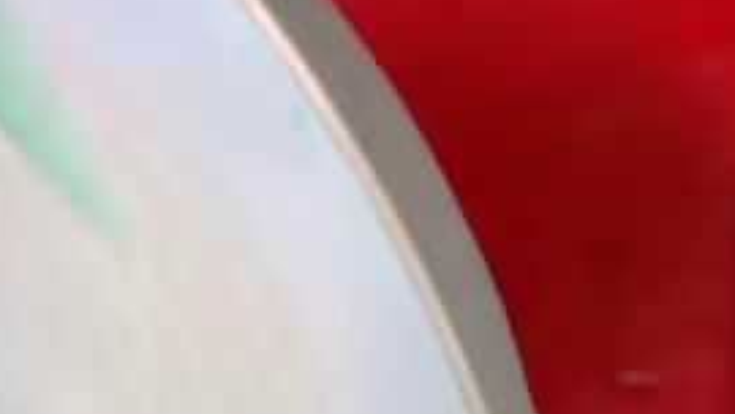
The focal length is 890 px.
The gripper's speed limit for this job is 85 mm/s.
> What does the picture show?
A blurry close-up of a pale, curved-edged object with a grey rim and a green mark, against a red background.
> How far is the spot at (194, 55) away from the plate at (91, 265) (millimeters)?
It's about 39 millimeters.
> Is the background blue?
No, it's red.
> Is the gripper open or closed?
I can't tell, because no gripper fingers are clearly visible in the photo.
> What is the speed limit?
The speed limit is 85 mm/s.
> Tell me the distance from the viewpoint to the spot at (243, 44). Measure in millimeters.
The depth is 105 millimeters.
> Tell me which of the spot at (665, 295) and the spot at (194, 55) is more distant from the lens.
The spot at (665, 295), it's more distant.
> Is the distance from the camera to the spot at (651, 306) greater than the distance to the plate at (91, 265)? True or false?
True
